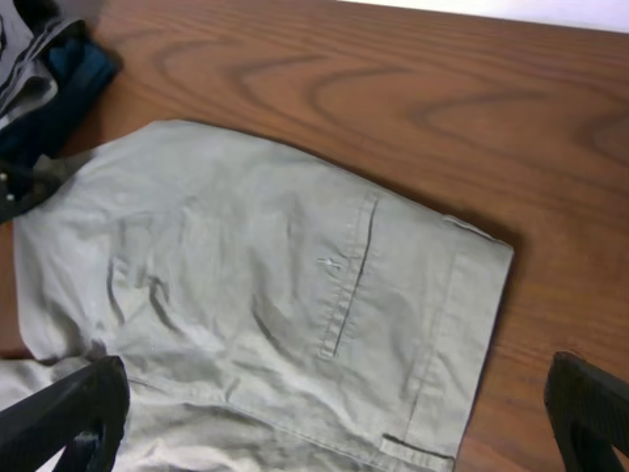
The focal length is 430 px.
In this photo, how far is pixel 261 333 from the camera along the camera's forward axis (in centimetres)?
36.7

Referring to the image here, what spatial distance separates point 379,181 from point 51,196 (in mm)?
369

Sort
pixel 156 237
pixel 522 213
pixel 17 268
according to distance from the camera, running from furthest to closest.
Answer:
pixel 17 268 > pixel 156 237 > pixel 522 213

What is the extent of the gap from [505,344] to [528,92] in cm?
20.6

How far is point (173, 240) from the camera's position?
42.3 centimetres

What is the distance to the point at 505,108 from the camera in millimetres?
346

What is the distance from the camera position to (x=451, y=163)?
0.35 metres

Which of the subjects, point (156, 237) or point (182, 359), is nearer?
point (182, 359)

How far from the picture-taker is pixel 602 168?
30.9cm

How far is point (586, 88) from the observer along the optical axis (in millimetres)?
328

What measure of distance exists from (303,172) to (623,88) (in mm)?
268

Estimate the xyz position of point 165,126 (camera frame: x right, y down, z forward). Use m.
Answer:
(-0.161, -0.119, 0.467)

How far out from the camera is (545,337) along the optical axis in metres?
0.29

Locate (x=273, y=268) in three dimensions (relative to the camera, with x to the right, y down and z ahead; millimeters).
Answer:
(-36, 28, 379)

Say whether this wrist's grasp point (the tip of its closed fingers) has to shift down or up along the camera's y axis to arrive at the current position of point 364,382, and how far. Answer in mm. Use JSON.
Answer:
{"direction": "down", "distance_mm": 79}

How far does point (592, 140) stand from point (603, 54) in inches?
3.05

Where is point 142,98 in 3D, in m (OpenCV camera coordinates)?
(-0.196, -0.156, 0.492)

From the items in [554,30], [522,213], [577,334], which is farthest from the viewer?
[554,30]

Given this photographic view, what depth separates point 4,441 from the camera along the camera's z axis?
6.3 cm

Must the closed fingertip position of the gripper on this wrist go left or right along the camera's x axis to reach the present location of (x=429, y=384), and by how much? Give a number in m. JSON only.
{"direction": "right", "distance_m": 0.081}

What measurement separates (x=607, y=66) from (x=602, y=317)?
0.20 metres

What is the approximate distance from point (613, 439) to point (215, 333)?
344 millimetres

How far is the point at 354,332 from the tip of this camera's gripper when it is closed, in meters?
0.25

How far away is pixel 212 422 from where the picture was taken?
1.182 feet

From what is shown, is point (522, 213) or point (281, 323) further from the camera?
point (281, 323)

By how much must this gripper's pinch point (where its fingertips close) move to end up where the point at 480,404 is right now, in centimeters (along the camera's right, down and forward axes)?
(11.4, 8.5, 20.2)

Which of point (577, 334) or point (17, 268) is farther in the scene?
point (17, 268)
